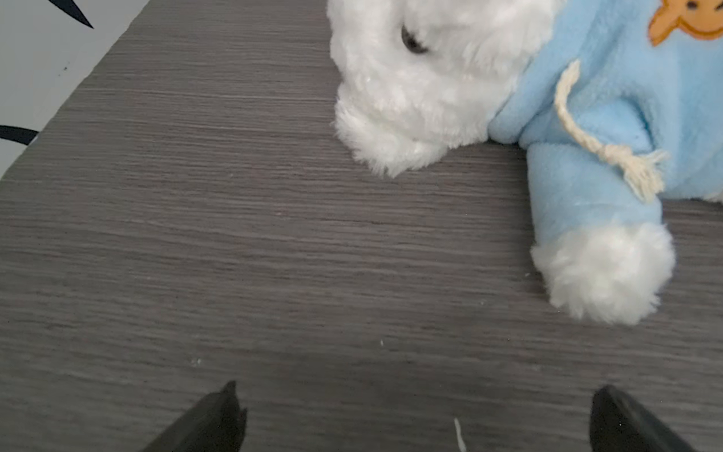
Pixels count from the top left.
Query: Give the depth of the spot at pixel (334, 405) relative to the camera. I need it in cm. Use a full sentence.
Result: The distance from the camera to the spot at pixel (334, 405) is 14.3 centimetres.
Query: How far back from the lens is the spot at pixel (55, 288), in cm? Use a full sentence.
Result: The estimated depth of the spot at pixel (55, 288) from the camera is 18.9 centimetres.
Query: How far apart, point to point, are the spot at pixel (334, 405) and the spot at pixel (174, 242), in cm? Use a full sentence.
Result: A string stretched from the spot at pixel (334, 405) to the spot at pixel (174, 242) would measure 10.6 centimetres.
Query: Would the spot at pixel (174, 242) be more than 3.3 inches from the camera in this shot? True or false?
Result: true
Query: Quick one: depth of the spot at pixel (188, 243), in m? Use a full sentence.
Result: The z-distance from the camera to the spot at pixel (188, 243) is 0.190 metres.
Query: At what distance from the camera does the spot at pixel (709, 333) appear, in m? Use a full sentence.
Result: The distance between the lens and the spot at pixel (709, 333) is 0.131 metres.
